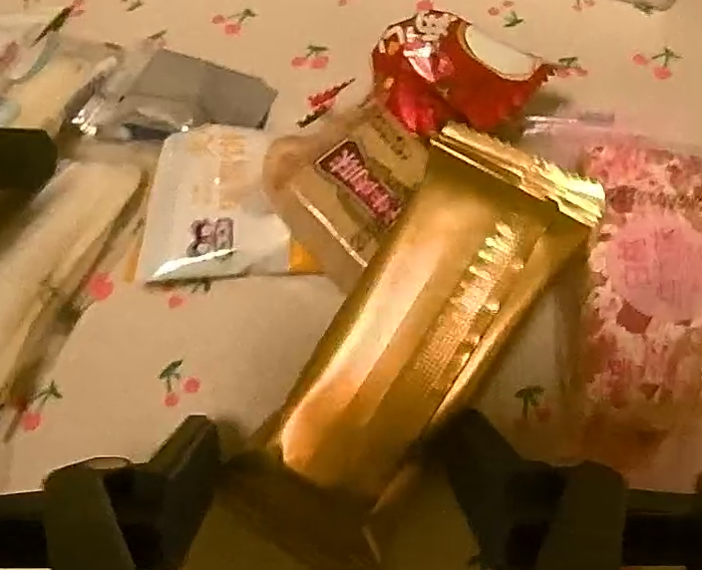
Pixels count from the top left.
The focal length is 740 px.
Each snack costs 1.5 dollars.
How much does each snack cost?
1.5 dollars

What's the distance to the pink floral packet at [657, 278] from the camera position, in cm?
roughly 15cm

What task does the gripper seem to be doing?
Picking up a wrapped snack

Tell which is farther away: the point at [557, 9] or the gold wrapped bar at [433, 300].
the point at [557, 9]

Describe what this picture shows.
A black gripper is at a shiny gold packet, with several other wrapped snacks lying around it on a light cloth printed with cherries.

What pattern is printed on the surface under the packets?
Red cherries with green leaves

